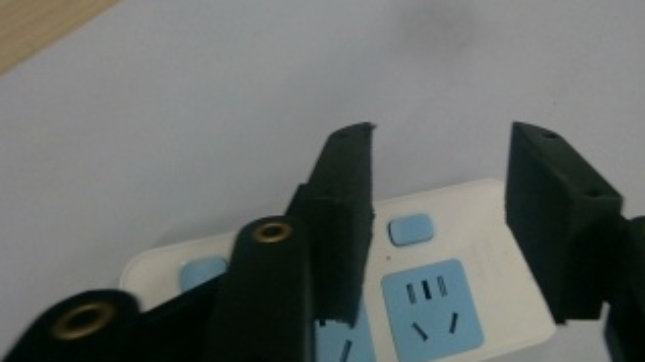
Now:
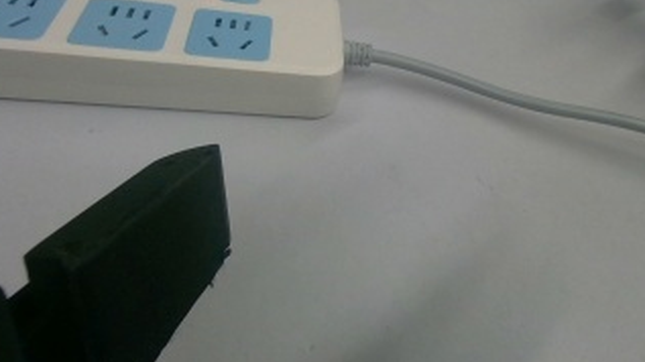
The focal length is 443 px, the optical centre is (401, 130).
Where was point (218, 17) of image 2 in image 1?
[408, 283]
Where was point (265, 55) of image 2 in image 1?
[480, 335]
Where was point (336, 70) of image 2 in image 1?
[550, 330]
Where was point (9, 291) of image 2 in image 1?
out of view
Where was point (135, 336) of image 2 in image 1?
on the gripper
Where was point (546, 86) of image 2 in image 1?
out of view
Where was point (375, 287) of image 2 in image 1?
out of view
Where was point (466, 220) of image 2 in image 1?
out of view
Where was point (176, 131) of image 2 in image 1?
out of view
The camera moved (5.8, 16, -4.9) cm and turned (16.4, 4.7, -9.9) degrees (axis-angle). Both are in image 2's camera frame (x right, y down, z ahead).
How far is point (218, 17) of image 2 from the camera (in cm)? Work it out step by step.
Same point in image 1: (408, 283)
Lens distortion: small
Corrected for the turn = (408, 283) rotated by (-16.4, -4.7, 9.9) degrees = (327, 441)
Shift in y = 441 - 17 = 424 px
Pixels from centre = 441 - 130 = 311 px
Depth = (focal length × move down - pixels from centre × move ahead) / shift = (443 × 16 - 311 × (-4.9)) / 424 = (7088 - (-1523.9)) / 424 = 8611.9 / 424 = 20.3 cm
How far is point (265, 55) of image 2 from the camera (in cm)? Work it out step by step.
Same point in image 1: (480, 335)
Lens distortion: small
Corrected for the turn = (480, 335) rotated by (-16.4, -4.7, 9.9) degrees = (400, 525)
Shift in y = 525 - 55 = 470 px
Pixels from centre = 525 - 130 = 395 px
Depth = (focal length × move down - pixels from centre × move ahead) / shift = (443 × 16 - 395 × (-4.9)) / 470 = (7088 - (-1935.5)) / 470 = 9023.5 / 470 = 19.2 cm
